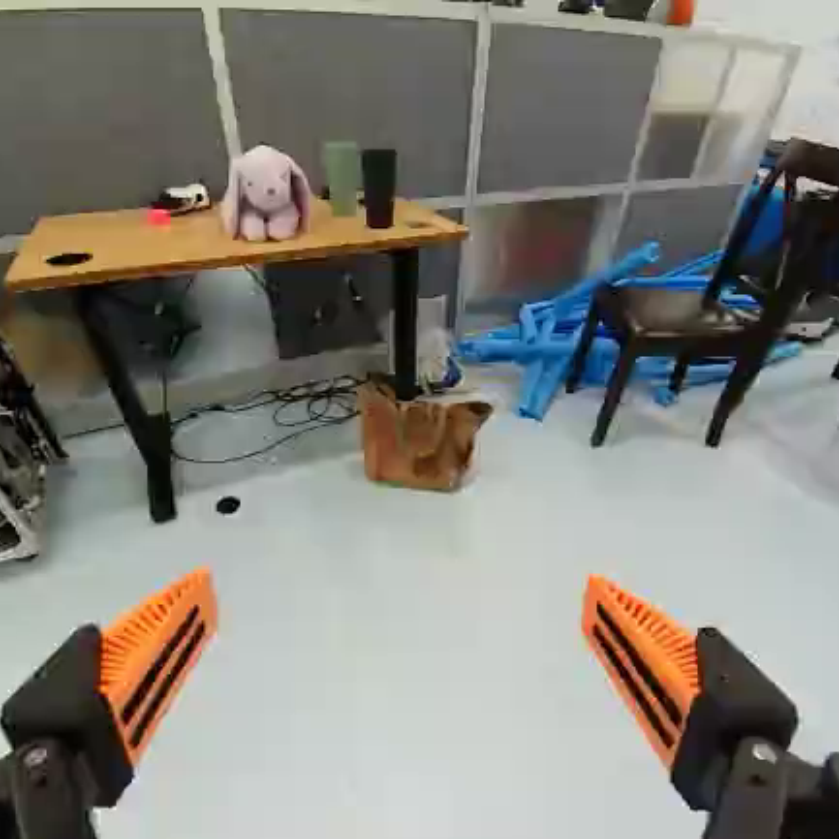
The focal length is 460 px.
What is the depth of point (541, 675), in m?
1.03
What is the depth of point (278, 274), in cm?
167.4
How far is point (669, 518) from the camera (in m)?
1.41
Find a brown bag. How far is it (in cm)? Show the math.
Pixel: (419, 444)
Edge pixels: (360, 429), (473, 450)
Size in pixels = √((473 - 360)² + (450 - 429)²) = 115 px
Physical size ≈ 34.7 cm
Depth = focal length · physical size / size in pixels = 460 · 34.7 / 115 = 138.8 cm
